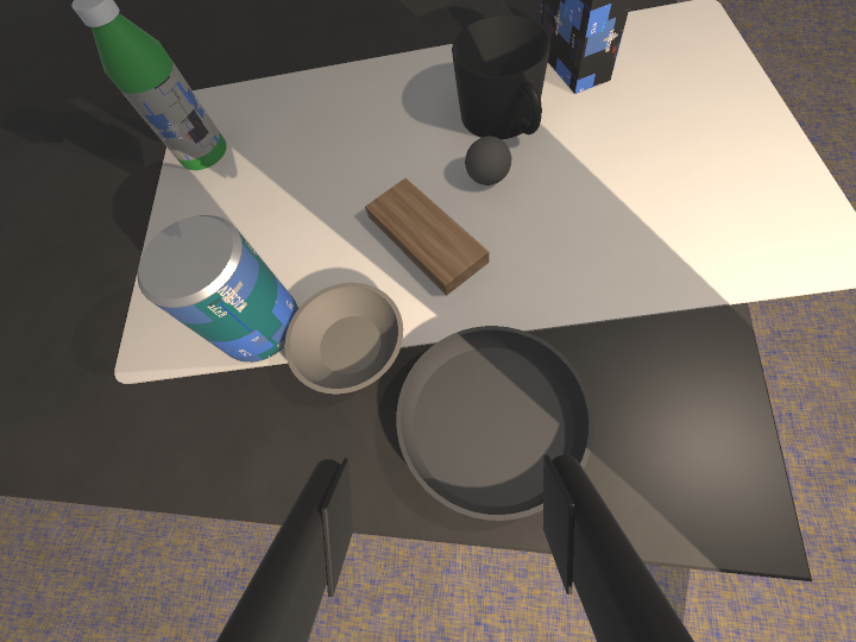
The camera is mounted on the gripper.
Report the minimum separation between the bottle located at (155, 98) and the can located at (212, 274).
7 in

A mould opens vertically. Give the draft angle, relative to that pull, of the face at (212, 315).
0°

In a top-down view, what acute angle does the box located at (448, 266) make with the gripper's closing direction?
52°

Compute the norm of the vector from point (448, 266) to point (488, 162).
4 in

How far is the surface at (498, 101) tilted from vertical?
3°

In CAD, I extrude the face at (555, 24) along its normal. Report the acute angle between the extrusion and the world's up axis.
90°

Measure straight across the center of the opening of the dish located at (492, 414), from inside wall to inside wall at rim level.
5 in

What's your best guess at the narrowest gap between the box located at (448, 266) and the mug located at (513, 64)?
4 in

